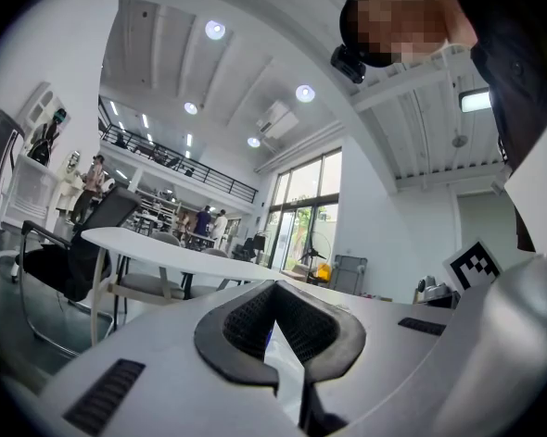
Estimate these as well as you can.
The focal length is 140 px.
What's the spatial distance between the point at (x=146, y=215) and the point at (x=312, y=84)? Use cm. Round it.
Approx. 487 cm
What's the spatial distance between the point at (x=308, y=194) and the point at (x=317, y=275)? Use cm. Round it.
Approx. 251 cm
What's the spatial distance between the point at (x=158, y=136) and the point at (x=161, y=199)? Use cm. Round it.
Approx. 264 cm
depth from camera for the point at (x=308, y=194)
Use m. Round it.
Approx. 4.42 m
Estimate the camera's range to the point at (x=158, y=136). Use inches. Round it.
Approx. 159 in
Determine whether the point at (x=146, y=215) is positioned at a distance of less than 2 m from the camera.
No
